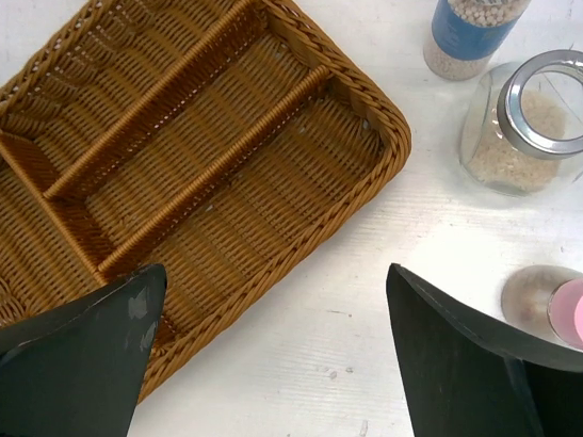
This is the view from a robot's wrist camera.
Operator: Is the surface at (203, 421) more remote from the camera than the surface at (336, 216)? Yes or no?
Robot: yes
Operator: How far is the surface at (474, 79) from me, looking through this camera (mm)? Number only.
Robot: 375
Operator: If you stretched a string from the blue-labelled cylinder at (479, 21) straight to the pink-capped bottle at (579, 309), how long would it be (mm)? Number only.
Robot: 196
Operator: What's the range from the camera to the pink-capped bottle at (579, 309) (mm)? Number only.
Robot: 245
